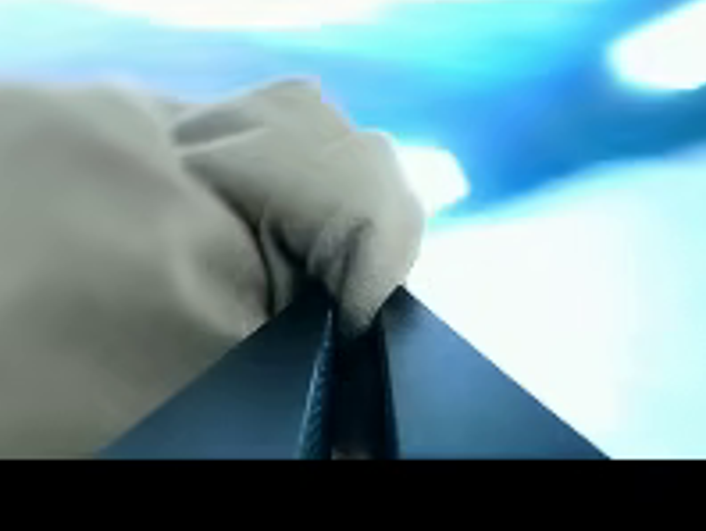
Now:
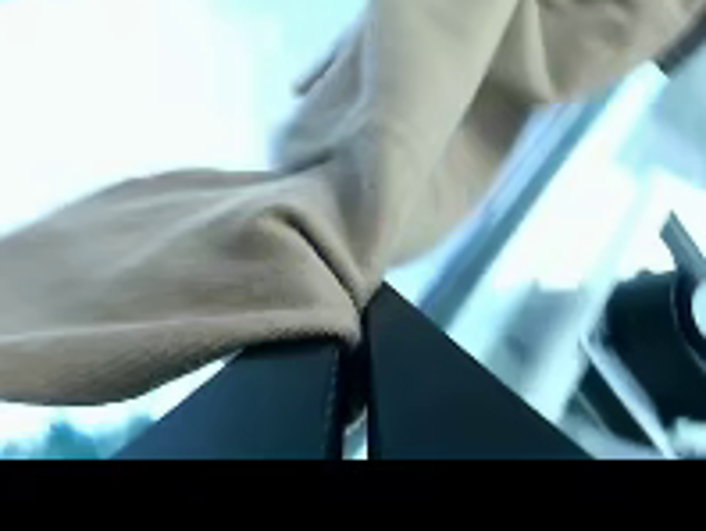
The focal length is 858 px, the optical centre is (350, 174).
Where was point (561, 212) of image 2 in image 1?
out of view
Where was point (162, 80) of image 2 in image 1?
[663, 321]
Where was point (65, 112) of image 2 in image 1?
[566, 352]
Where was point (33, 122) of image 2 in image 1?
[534, 362]
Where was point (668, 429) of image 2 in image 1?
out of view
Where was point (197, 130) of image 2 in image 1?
[699, 381]
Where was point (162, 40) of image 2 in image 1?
[664, 277]
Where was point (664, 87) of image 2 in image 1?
out of view
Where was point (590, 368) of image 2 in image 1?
out of view
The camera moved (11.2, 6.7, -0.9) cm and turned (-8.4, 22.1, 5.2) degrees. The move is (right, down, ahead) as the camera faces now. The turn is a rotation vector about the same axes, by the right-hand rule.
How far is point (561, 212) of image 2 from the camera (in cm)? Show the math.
Match in image 1: out of view, so can't triangulate
Depth ≈ 80.2 cm
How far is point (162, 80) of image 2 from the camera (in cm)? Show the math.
Match in image 1: (663, 321)
Lens distortion: small
With the camera's turn undone = (663, 321) rotated by (8.4, -22.1, -5.2) degrees = (323, 175)
Parallax in x = 323 − 162 = 161 px
Pixels from centre = 323 − 350 = -27 px
Depth = (focal length × move right − pixels from centre × move ahead) ÷ parallax = (858 × 11.2 − (-27) × (-0.9)) ÷ 161 = (9609.6 − 24.3) ÷ 161 = 9585.3 ÷ 161 = 59.5 cm
